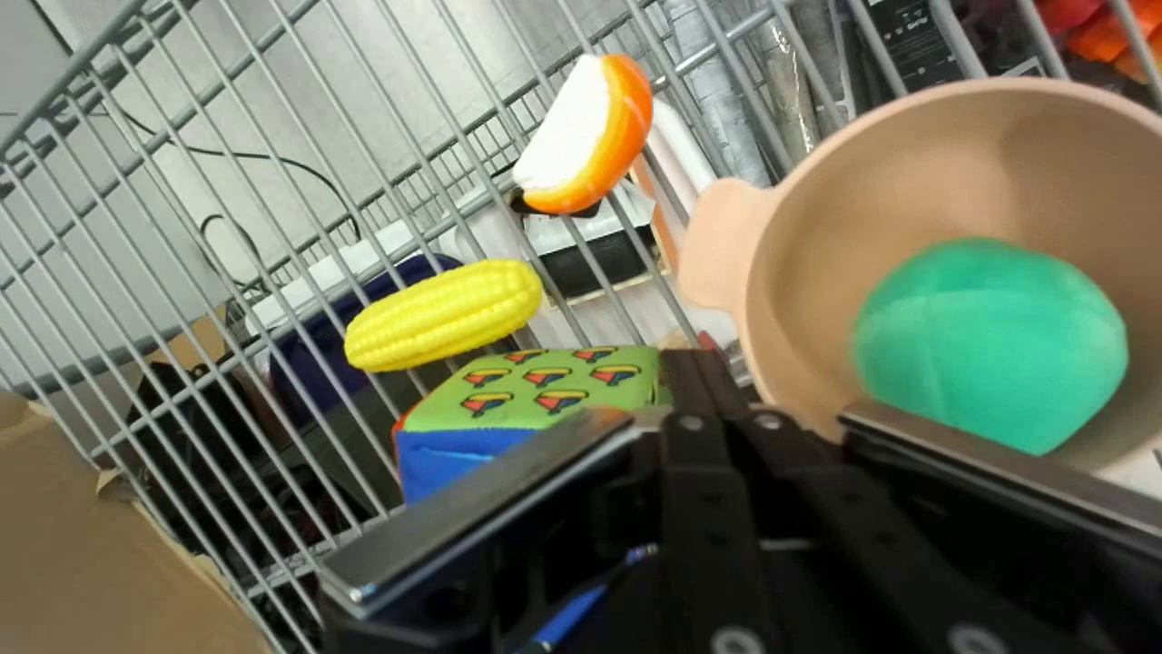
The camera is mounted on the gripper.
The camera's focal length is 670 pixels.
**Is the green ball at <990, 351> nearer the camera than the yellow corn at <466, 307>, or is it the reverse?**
The closer one is the green ball.

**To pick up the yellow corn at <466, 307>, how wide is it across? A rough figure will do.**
That'd be about 30 millimeters.

